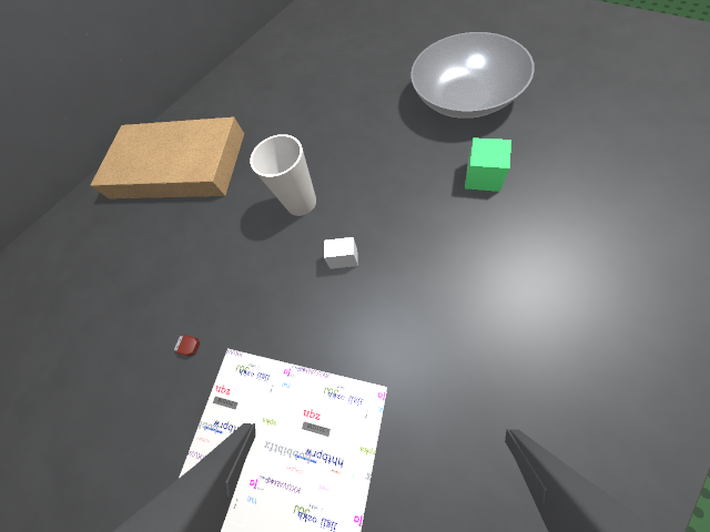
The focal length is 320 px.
(1) How far is the cup at 287,182 to the plug at 186,345 in cm? Tell me briefly.
Solution: Close to 24.6 cm.
(2) How far is the bowl at 472,73 from the box at 171,160 in cm? Answer in a sentence.
Solution: The distance is about 52.1 cm.
(3) Quick one: depth of the cup at 287,182 in cm? Tell me briefly.
Solution: About 40.0 cm.
(4) Distance of the block at 341,253 from camera < 90 cm? (Y/N)
Solution: Y
(5) Camera-to-box at 171,160 range in cm? Tell me briefly.
Solution: Estimated at 52.1 cm.
(6) Estimate how far the block at 341,253 lies from pixel 92,96 in the physical scene. Report lengths in cm. Tell me briefly.
Solution: Close to 52.6 cm.
